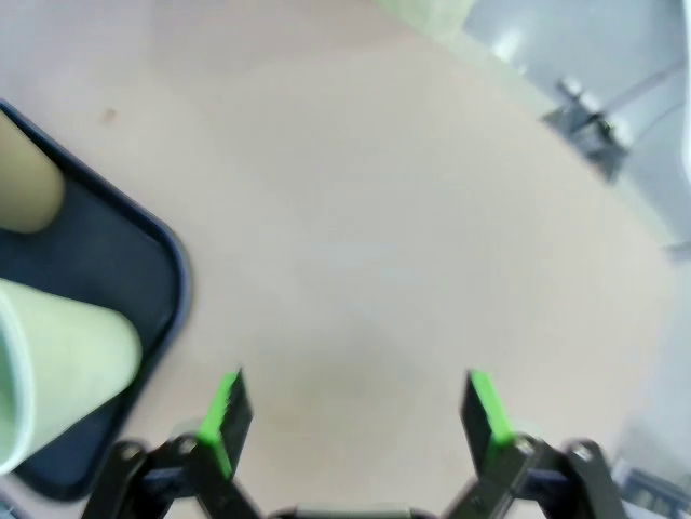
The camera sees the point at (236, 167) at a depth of 283 millimetres.
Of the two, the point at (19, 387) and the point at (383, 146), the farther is the point at (383, 146).
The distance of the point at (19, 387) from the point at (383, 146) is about 290 millimetres.
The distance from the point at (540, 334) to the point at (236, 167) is 289 millimetres.
